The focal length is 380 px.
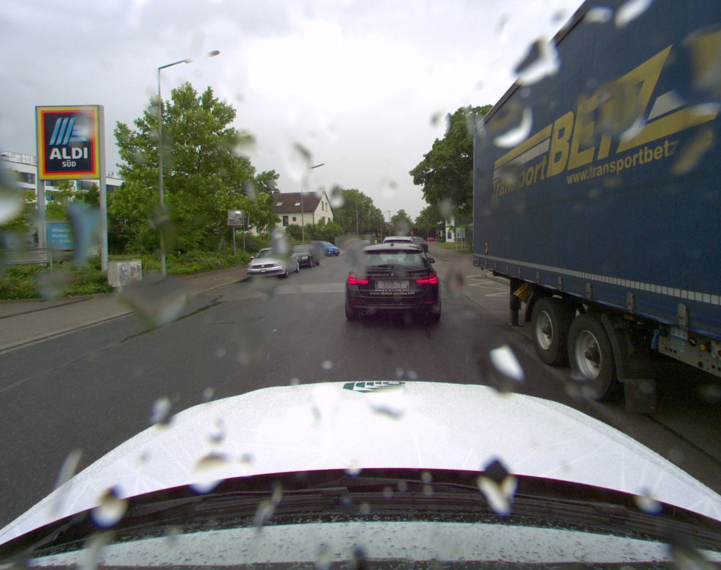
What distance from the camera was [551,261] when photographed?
13.5 feet

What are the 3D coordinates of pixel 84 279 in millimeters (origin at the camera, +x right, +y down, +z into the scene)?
(-8981, -256, 12632)

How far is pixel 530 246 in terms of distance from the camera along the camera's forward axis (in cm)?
477

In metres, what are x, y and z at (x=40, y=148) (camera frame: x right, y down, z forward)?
(-10.83, -4.57, 12.61)

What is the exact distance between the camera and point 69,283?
499 inches

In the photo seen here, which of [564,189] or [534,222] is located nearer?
[564,189]

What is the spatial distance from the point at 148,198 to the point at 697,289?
78.9 feet

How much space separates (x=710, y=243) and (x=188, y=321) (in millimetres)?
8021

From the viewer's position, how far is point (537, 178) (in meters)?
4.46

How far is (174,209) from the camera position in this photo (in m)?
19.7

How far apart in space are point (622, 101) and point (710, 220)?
1280mm

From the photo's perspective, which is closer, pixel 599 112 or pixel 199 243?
pixel 599 112

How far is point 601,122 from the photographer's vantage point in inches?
121

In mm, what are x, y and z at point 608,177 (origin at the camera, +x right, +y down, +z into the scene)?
(2077, -893, 3035)

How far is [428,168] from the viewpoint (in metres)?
29.8

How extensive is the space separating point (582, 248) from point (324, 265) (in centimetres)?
2048

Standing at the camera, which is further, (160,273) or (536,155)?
(160,273)

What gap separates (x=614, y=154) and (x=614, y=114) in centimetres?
32

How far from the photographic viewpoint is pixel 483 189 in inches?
270

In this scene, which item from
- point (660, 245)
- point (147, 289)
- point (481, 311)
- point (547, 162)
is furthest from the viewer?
point (147, 289)

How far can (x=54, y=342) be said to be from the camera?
6.90 meters

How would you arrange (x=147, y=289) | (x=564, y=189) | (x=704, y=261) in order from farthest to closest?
(x=147, y=289)
(x=564, y=189)
(x=704, y=261)

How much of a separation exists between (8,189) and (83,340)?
34.8 metres
